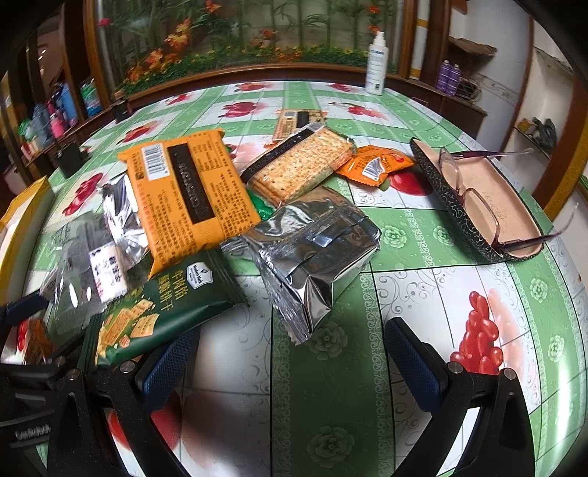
Query: Guess how far the spot at (380, 162) is from the lens. [centimetres] Just the number.
Result: 18.4
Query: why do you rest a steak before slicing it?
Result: Resting lets the juices settle so less runs out when you cut it.
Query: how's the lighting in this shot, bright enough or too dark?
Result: bright enough, evenly lit
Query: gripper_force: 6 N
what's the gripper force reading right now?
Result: 6 N
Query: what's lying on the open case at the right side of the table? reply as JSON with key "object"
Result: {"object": "eyeglasses"}
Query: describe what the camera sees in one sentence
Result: A two-fingered gripper is over a table with a green and white patterned cover, with a pile of wrapped snacks in the middle and a pair of glasses on an open case to the right.
Query: Of the green cracker bag seen at (158, 312) and the silver foil bag seen at (312, 253), which sits deeper in the scene?
Result: silver foil bag
